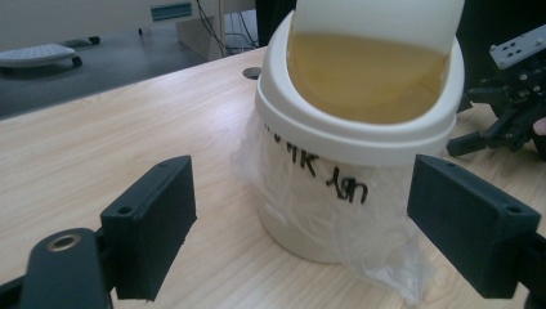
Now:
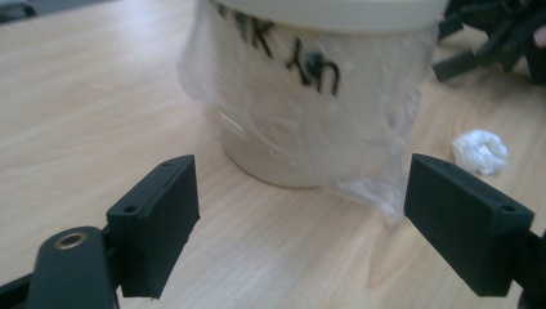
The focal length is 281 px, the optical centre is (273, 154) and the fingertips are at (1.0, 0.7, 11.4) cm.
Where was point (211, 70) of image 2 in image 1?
[262, 171]
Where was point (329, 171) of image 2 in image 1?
[356, 257]
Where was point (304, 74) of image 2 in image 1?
[340, 190]
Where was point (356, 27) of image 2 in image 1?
[382, 164]
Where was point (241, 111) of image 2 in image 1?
[285, 207]
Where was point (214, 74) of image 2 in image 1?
[264, 175]
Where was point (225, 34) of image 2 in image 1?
[278, 152]
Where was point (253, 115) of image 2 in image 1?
[295, 211]
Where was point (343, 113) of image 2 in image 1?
[368, 215]
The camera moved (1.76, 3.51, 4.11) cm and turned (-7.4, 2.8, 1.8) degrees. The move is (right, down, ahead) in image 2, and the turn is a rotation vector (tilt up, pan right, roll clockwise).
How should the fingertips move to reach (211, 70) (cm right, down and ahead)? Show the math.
Same point in image 1: (262, 171)
Lens distortion: small
Without the rotation = (262, 171) rotated by (7.4, -2.8, -1.8) degrees = (248, 135)
Disparity in y = 135 - 70 = 65 px
Pixels from centre = 135 - 154 = -19 px
Depth = (focal length * move down - pixels from centre * move ahead) / disparity = (281 * 3.51 - (-19) * 4.11) / 65 = (986.31 - (-78.09)) / 65 = 1064.4 / 65 = 16.4 cm
Right of the camera = (x - centre x) * depth / focal length = (211 - 273) * 16.4 / 281 = -3.6 cm
Down from the camera = (y - centre y) * depth / focal length = (70 - 154) * 16.4 / 281 = -4.9 cm
From the fingertips = (right, down, depth) - fingertips = (-3.6, -4.9, 16.4) - (1.0, 0.7, 11.4) = (-4.6, -5.6, 5.0) cm
If I closed now, would that point be between the fingertips? no
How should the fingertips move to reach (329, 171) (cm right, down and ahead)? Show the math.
Same point in image 1: (356, 257)
Lens distortion: small
Without the rotation = (356, 257) rotated by (7.4, -2.8, -1.8) degrees = (341, 214)
Disparity in y = 214 - 171 = 43 px
Pixels from centre = 214 - 154 = 60 px
Depth = (focal length * move down - pixels from centre * move ahead) / disparity = (281 * 3.51 - 60 * 4.11) / 43 = (986.31 - 246.6) / 43 = 739.71 / 43 = 17.2 cm
Right of the camera = (x - centre x) * depth / focal length = (329 - 273) * 17.2 / 281 = 3.4 cm
Down from the camera = (y - centre y) * depth / focal length = (171 - 154) * 17.2 / 281 = 1.0 cm
From the fingertips = (right, down, depth) - fingertips = (3.4, 1.0, 17.2) - (1.0, 0.7, 11.4) = (2.4, 0.3, 5.8) cm
If I closed now, would that point be between the fingertips? no
